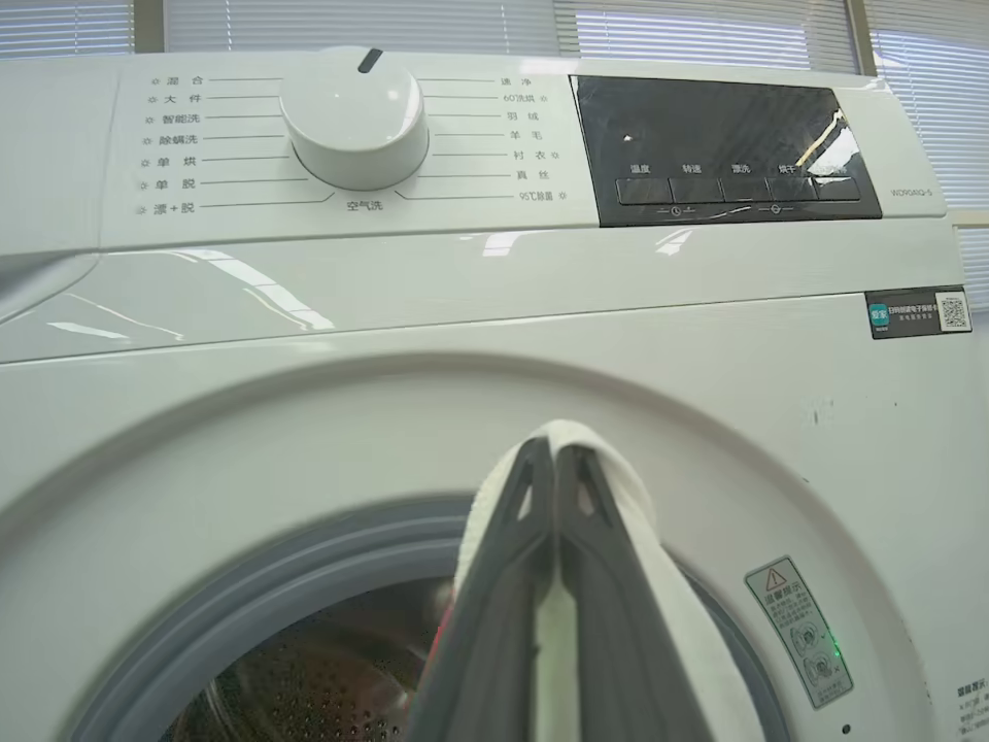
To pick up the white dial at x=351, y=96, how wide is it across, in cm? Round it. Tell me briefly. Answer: The span of the white dial at x=351, y=96 from edge to edge is 5 centimeters.
